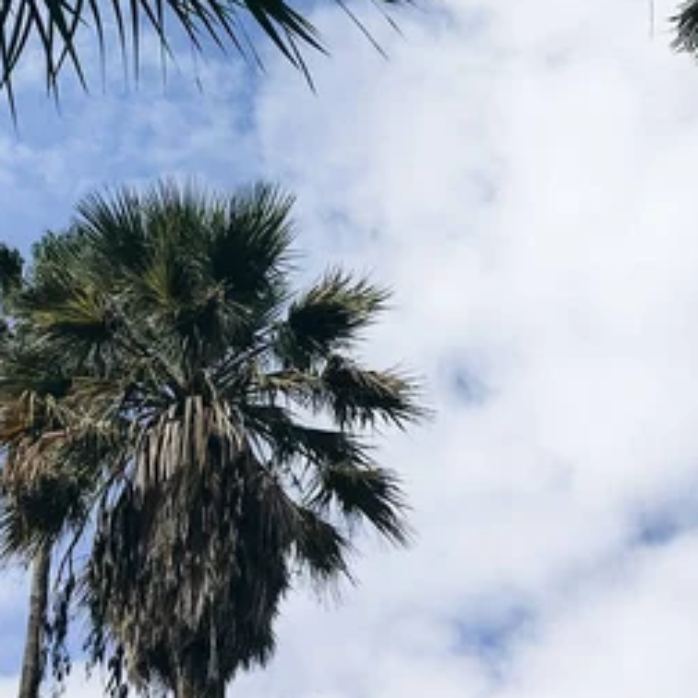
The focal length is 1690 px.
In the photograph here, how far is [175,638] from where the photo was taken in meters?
12.8

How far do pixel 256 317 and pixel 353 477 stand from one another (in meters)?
1.56

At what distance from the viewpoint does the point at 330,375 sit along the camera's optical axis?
46.8 feet

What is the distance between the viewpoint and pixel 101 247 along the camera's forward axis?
14.2 metres

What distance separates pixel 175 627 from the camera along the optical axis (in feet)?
41.8

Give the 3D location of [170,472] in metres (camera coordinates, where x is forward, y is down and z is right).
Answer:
(12.99, 0.95, -1.38)

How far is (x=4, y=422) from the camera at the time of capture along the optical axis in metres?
13.7

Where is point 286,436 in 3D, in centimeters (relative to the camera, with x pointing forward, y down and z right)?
(1419, 73, -53)

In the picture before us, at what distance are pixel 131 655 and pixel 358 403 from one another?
113 inches

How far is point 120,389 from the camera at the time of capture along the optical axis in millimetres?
13783

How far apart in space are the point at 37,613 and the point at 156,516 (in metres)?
3.42

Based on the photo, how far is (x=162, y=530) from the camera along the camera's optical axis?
1282 centimetres

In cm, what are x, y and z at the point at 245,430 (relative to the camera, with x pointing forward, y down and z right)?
(1380, 67, -85)

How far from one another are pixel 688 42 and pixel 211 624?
7198 millimetres

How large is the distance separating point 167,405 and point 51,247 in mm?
2180

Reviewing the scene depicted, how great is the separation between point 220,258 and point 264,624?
2.97m

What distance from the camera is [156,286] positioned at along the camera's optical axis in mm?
13729

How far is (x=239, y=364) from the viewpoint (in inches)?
560
